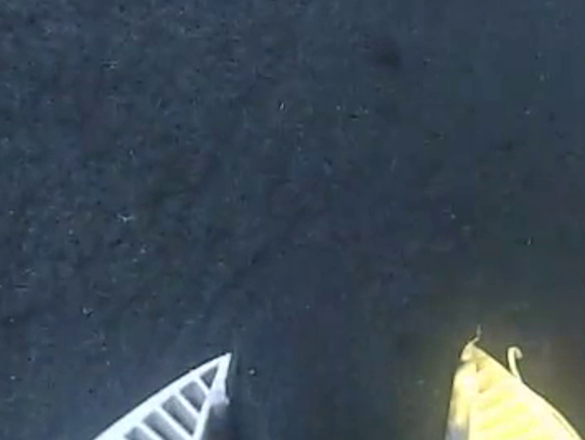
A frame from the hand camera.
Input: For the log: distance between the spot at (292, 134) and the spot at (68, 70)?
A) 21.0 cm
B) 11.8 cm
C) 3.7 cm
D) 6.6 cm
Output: D
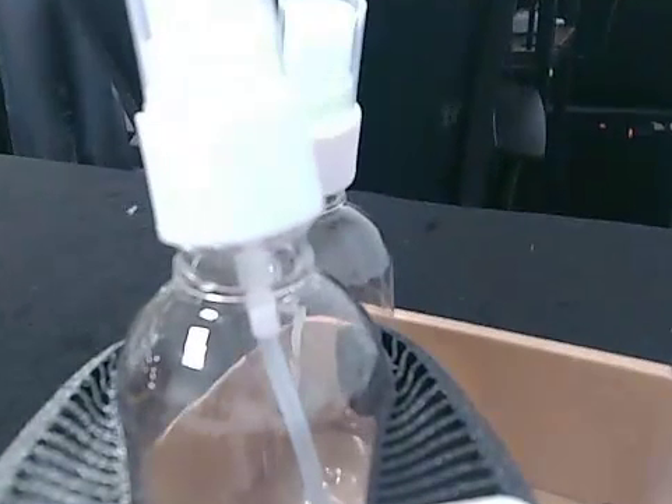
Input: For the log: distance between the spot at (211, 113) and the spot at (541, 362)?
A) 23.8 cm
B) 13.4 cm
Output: B
